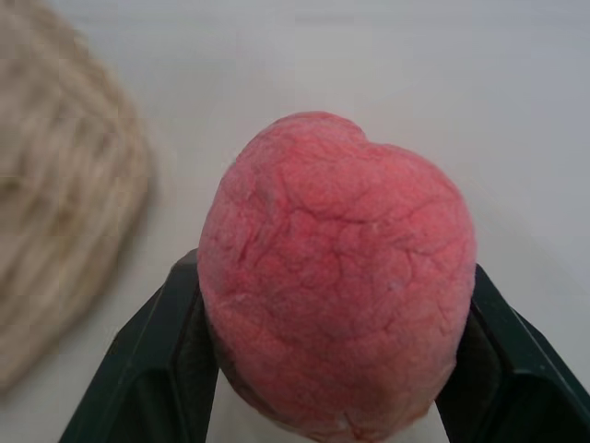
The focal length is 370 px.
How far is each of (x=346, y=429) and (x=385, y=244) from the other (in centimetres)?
3.2

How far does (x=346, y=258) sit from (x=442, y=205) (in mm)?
21

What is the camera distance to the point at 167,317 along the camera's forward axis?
0.206 feet

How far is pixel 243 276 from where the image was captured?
59 mm

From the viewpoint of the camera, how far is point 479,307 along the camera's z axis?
6.5 centimetres

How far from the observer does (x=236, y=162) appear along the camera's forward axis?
72mm

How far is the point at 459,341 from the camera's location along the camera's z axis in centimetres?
6.5

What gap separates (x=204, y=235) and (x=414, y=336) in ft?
0.134

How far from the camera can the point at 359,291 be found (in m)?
0.055

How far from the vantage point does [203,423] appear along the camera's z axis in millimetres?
72

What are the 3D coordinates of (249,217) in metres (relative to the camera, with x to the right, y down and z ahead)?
(-0.007, -0.001, 0.061)

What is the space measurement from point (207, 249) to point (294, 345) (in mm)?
23

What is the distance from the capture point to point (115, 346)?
6.1cm

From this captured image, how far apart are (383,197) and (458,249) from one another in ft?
0.052

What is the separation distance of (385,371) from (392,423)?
1.2 centimetres

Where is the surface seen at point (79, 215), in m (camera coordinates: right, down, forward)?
(-0.057, -0.001, 0.098)

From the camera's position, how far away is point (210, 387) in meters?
0.075

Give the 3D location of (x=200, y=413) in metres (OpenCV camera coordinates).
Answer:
(-0.017, 0.037, 0.070)
